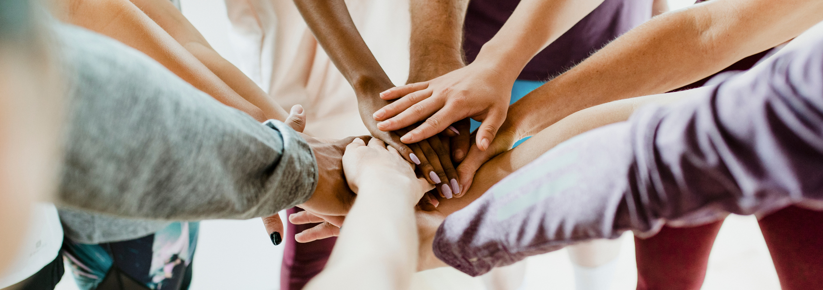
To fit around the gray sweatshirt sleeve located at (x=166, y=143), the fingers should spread 5.9 inches.
